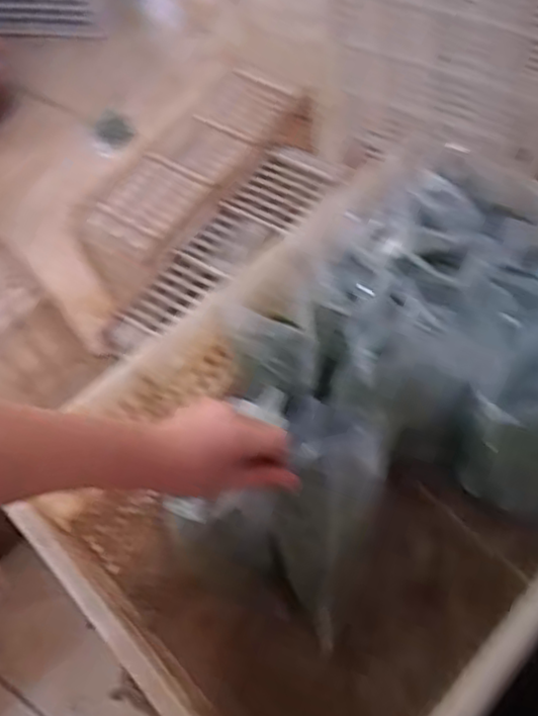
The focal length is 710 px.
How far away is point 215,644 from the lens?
76.9 centimetres

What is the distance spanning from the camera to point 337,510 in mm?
662

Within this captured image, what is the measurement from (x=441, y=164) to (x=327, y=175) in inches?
11.49

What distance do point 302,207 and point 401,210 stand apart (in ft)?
1.019

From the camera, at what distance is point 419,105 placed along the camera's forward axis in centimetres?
96.3

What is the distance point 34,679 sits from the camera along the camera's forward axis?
1.454 metres

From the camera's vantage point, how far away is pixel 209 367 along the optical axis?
0.848 meters

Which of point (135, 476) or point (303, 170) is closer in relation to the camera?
point (135, 476)

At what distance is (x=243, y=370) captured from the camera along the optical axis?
888 mm

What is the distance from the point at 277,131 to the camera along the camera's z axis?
1.186m

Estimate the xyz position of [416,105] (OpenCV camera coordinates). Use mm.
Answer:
(207, -356, 968)

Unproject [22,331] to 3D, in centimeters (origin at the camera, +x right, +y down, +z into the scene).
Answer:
(-34.8, -4.0, 104.1)

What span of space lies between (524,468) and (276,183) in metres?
0.637

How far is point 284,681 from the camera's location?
0.736 metres

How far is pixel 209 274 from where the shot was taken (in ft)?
3.349

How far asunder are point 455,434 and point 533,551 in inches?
6.42

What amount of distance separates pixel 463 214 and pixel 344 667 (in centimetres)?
49.8

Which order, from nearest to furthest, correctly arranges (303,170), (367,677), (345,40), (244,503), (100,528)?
(244,503)
(367,677)
(100,528)
(345,40)
(303,170)

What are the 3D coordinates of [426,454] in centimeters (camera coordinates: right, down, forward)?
(16.8, 10.3, 75.0)

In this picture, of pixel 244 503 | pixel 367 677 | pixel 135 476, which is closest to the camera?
pixel 135 476

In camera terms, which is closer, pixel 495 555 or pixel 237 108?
pixel 495 555

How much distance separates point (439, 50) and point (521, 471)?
540 mm

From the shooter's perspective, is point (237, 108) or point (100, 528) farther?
point (237, 108)
